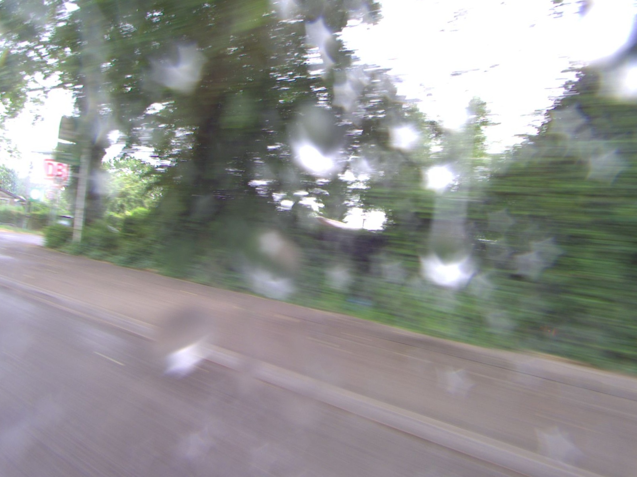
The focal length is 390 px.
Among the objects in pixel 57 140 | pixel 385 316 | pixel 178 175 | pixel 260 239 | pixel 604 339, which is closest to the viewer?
pixel 604 339

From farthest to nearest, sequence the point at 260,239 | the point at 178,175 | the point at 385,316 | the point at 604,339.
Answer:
the point at 178,175, the point at 260,239, the point at 385,316, the point at 604,339

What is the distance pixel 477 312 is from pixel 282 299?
14.7ft

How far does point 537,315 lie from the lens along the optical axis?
22.7ft

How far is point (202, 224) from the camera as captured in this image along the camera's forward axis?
473 inches

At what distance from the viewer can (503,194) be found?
7.36 metres

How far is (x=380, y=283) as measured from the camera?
356 inches

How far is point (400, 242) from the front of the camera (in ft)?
27.9

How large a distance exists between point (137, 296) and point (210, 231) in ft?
12.0

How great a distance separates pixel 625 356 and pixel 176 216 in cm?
1156

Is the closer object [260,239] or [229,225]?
[260,239]

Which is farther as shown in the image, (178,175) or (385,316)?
(178,175)

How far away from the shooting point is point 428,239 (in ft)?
26.6

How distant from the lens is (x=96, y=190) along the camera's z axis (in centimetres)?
1667

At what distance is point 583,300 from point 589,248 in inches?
33.4

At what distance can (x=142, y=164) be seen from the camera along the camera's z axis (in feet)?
47.1

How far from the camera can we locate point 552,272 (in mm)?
6784

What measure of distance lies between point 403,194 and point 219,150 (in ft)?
16.9

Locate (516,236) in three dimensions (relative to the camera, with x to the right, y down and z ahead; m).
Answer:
(3.86, -0.03, 7.70)

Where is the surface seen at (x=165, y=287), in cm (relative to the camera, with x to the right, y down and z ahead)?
(-383, 118, 975)

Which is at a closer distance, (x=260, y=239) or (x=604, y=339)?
(x=604, y=339)

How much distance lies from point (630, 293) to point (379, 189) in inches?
194

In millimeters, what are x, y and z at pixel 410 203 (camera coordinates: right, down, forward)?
(1841, -669, 7928)
